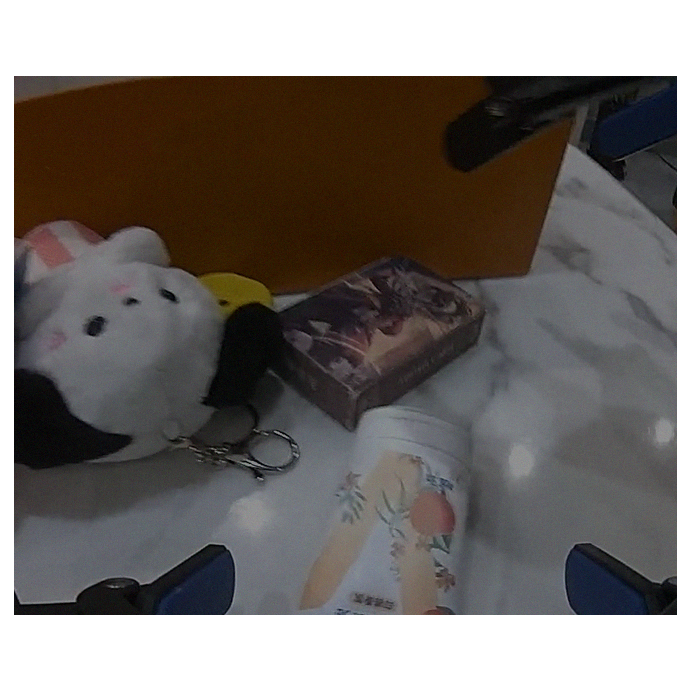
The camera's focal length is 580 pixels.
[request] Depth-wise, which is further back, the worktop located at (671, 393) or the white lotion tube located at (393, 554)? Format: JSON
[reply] {"result": "worktop"}
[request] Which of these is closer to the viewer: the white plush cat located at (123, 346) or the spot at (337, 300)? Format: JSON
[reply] {"result": "white plush cat located at (123, 346)"}
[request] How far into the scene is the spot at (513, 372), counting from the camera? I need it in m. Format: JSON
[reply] {"result_m": 0.26}
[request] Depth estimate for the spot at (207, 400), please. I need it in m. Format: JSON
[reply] {"result_m": 0.19}
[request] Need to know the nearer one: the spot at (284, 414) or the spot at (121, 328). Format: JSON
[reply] {"result": "spot at (121, 328)"}
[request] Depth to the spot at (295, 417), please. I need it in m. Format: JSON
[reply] {"result_m": 0.23}
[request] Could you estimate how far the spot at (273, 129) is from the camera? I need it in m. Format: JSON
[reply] {"result_m": 0.23}
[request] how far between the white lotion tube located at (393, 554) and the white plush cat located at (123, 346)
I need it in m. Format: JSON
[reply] {"result_m": 0.10}
